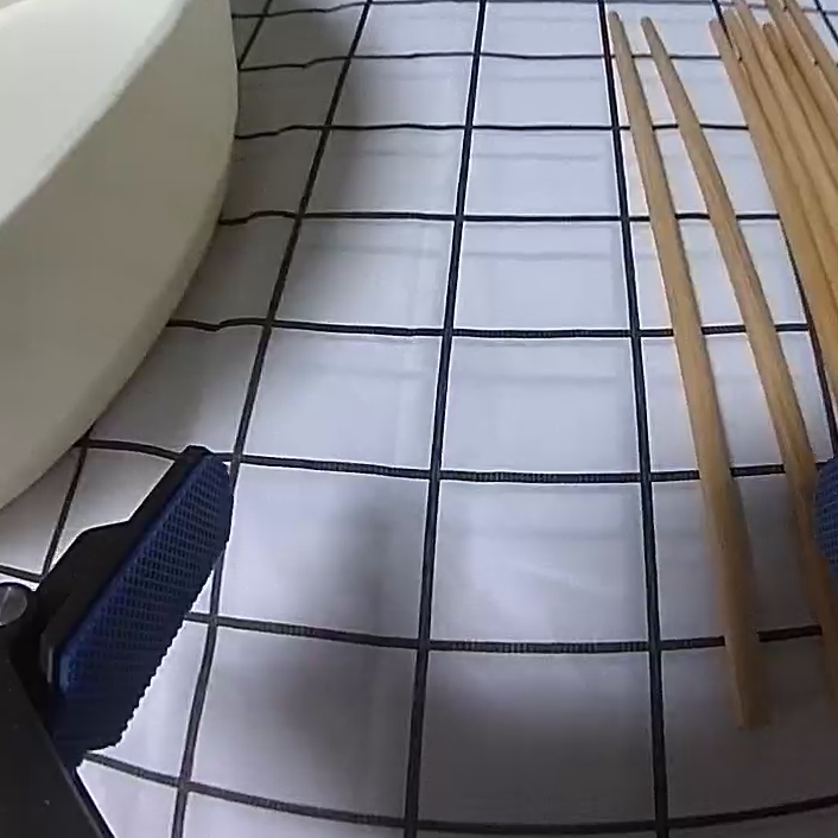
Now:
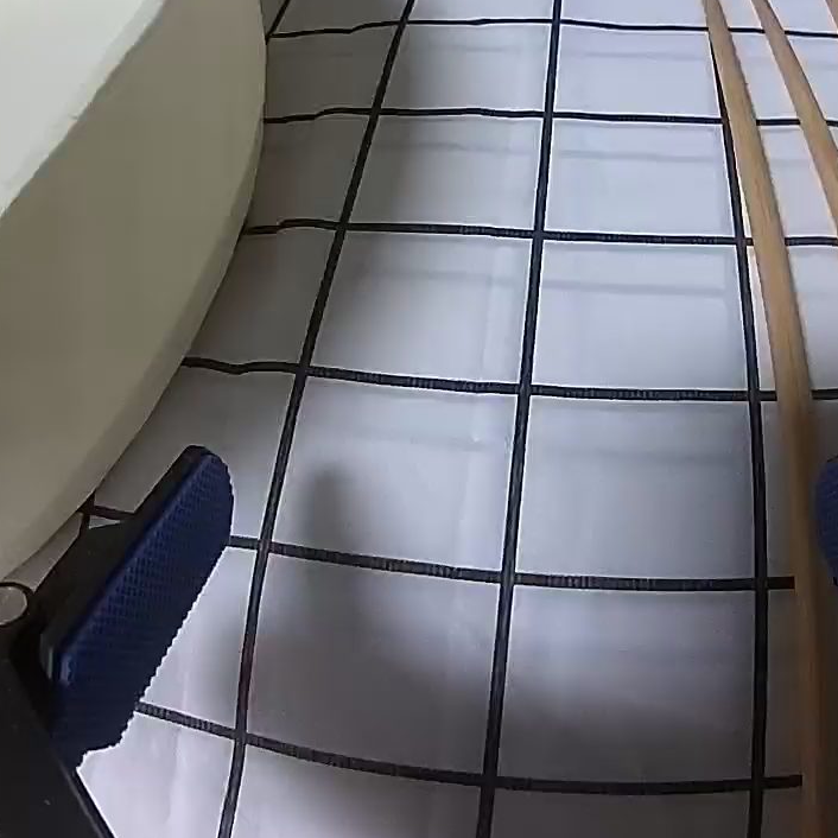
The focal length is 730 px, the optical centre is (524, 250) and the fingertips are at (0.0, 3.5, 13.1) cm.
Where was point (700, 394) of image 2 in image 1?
[594, 335]
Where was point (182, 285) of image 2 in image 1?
[165, 265]
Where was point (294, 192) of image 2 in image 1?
[259, 193]
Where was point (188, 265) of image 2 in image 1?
[171, 248]
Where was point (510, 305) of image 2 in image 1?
[435, 274]
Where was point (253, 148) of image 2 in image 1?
[228, 156]
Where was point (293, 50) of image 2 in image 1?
[257, 81]
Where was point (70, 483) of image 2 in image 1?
[52, 437]
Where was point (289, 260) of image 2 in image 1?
[255, 244]
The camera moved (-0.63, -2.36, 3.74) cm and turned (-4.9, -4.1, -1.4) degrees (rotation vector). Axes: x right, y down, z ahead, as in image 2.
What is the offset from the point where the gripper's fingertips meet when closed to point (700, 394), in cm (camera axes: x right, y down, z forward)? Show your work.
Match in image 1: (594, 335)
Lens distortion: small
Without the rotation = (594, 335) rotated by (4.9, 4.1, 1.4) degrees = (645, 275)
Disparity in y = 275 - 394 = -119 px
Pixels from centre = 275 - 250 = 25 px
Depth = (focal length * move down - pixels from centre * move ahead) / disparity = (730 * (-2.36) - 25 * 3.74) / (-119) = (-1722.8 - 93.5) / (-119) = -1816.3 / (-119) = 15.3 cm
Right of the camera ~ 3.8 cm
Down from the camera ~ 3.1 cm
Offset = (right, down, depth) - fingertips = (3.8, 3.1, 15.3) - (0.0, 3.5, 13.1) = (3.8, -0.4, 2.2) cm
Between the fingers? no
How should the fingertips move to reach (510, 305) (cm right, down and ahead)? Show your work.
Match in image 1: (435, 274)
Lens distortion: small
Without the rotation = (435, 274) rotated by (4.9, 4.1, 1.4) degrees = (488, 210)
Disparity in y = 210 - 305 = -95 px
Pixels from centre = 210 - 250 = -40 px
Depth = (focal length * move down - pixels from centre * move ahead) / disparity = (730 * (-2.36) - (-40) * 3.74) / (-95) = (-1722.8 - (-149.6)) / (-95) = -1573.2 / (-95) = 16.6 cm
Right of the camera = (x - centre x) * depth / focal length = (510 - 524) * 16.6 / 730 = -0.3 cm
Down from the camera = (y - centre y) * depth / focal length = (305 - 250) * 16.6 / 730 = 1.3 cm
Offset = (right, down, depth) - fingertips = (-0.3, 1.3, 16.6) - (0.0, 3.5, 13.1) = (-0.3, -2.2, 3.5) cm
Between the fingers? no
